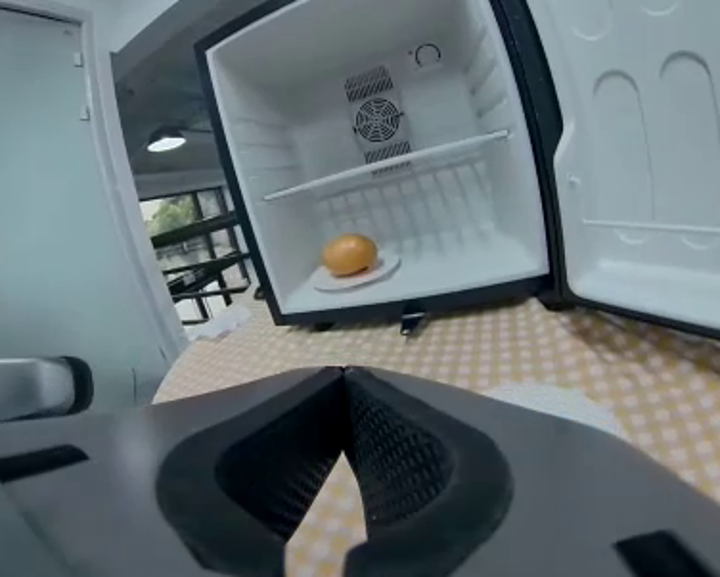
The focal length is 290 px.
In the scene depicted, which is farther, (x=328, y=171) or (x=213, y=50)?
(x=328, y=171)

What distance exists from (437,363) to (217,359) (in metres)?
0.366

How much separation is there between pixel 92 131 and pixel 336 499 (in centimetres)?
185.3

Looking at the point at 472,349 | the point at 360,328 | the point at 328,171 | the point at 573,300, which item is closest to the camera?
the point at 573,300

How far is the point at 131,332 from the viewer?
4.487 ft

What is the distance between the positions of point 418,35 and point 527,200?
1.116ft

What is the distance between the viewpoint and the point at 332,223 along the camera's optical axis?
57.7 cm

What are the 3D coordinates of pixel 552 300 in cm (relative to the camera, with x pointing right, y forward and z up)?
(23.7, 33.0, -2.2)

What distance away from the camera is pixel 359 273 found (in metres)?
0.474

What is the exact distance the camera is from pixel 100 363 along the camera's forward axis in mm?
1179

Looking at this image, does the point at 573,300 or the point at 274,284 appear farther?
the point at 274,284

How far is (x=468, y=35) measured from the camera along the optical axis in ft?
0.947

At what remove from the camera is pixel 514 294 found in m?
0.349

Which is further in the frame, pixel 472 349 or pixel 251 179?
pixel 251 179

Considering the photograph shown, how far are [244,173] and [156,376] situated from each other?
5.563 feet

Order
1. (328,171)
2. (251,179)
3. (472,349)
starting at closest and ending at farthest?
(472,349)
(251,179)
(328,171)

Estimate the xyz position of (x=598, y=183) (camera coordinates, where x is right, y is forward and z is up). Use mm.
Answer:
(204, 197, 80)

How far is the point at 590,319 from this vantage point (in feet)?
0.982

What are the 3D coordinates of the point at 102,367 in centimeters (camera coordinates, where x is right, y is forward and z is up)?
(-129.1, 118.8, -46.2)

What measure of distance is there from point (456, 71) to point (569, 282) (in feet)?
1.258

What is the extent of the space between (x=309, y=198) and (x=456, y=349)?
394mm

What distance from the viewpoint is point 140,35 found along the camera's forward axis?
1.049 metres

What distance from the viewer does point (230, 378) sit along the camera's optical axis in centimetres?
41.7
